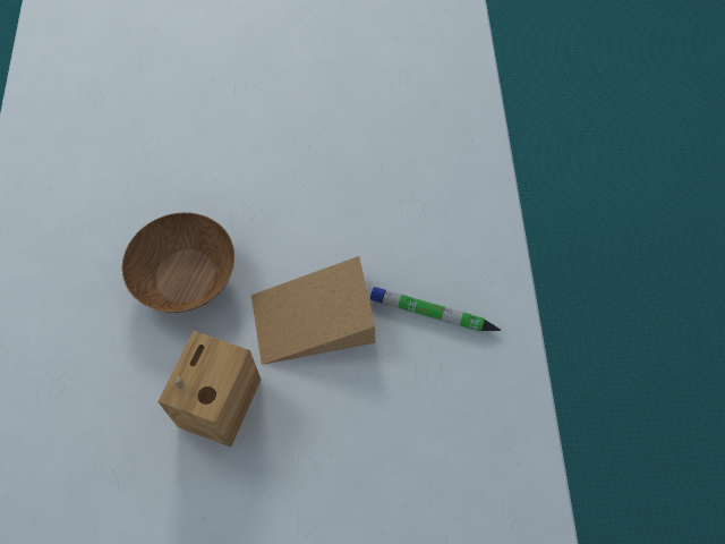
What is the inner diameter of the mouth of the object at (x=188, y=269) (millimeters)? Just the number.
107
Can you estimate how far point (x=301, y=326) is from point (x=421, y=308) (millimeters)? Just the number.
117
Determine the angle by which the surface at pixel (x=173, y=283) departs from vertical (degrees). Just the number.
90
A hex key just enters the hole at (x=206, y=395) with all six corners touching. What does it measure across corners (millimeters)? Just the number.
16
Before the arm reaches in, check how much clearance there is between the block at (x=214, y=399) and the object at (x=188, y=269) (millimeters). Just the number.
40
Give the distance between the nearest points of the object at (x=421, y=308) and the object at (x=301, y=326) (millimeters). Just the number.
4
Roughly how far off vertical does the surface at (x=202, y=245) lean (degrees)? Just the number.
47
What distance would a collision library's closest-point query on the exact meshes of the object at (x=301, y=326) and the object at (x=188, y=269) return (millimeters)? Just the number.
32
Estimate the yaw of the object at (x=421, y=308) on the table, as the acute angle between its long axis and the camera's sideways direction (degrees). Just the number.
18
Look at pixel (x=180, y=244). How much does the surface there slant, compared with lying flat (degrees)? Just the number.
43
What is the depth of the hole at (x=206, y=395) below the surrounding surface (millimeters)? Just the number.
14
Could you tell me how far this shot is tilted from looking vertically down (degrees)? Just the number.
27
